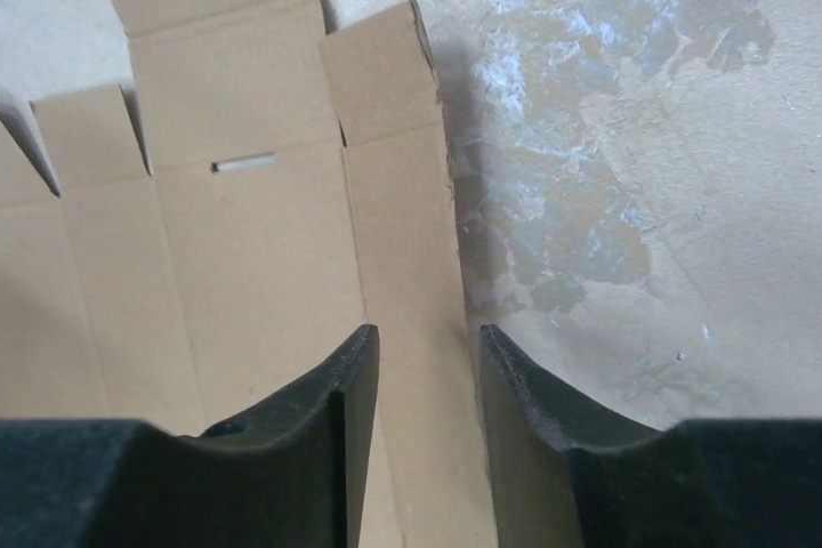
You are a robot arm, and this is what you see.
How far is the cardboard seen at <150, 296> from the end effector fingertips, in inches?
Around 5.9 inches.
